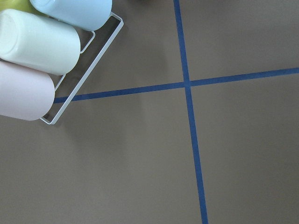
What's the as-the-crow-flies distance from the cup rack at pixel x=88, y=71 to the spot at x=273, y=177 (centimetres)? 36.0
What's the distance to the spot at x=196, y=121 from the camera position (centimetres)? 37.2
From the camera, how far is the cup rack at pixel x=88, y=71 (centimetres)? 38.7
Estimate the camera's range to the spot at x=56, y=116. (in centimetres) 38.0
